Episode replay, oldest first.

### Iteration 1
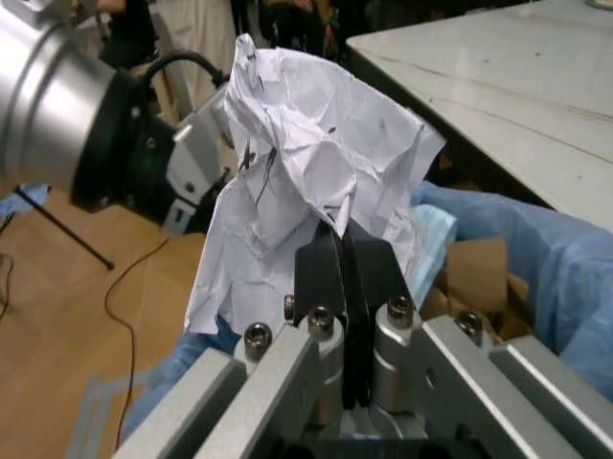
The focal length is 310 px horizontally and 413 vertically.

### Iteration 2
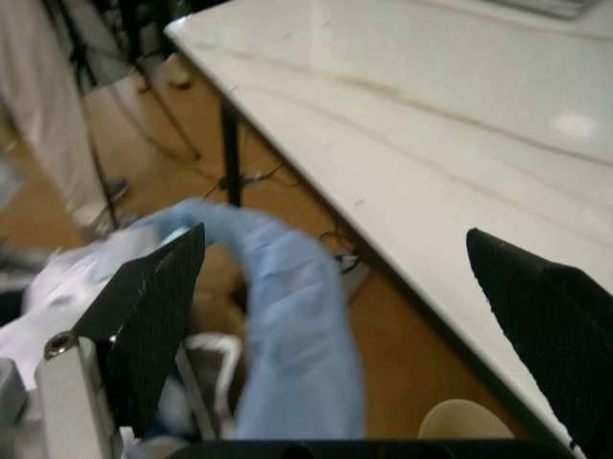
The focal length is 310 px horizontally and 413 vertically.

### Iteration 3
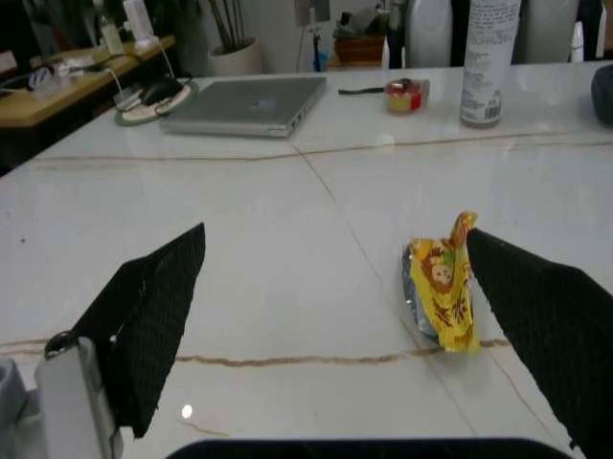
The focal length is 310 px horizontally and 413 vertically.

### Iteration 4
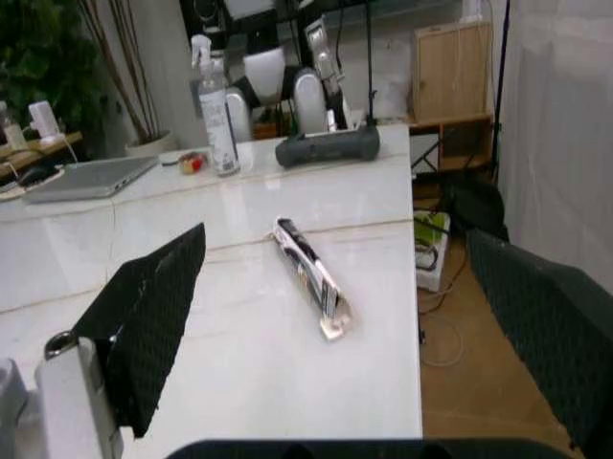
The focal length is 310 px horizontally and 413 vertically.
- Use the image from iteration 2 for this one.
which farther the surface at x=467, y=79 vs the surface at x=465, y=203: The surface at x=467, y=79.
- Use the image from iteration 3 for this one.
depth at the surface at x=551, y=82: 0.50 m.
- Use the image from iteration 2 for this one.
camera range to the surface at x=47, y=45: 1.08 m.
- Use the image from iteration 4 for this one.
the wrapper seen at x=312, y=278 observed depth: 0.34 m.
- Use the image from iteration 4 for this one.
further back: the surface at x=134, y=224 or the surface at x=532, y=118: The surface at x=532, y=118.
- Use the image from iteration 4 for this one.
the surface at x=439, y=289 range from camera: 1.52 m.
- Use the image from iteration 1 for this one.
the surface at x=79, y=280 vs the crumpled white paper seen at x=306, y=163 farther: The surface at x=79, y=280.
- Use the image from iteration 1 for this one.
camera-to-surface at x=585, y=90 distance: 0.42 m.
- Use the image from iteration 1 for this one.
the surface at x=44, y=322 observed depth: 1.35 m.
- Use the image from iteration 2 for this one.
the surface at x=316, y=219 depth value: 1.45 m.
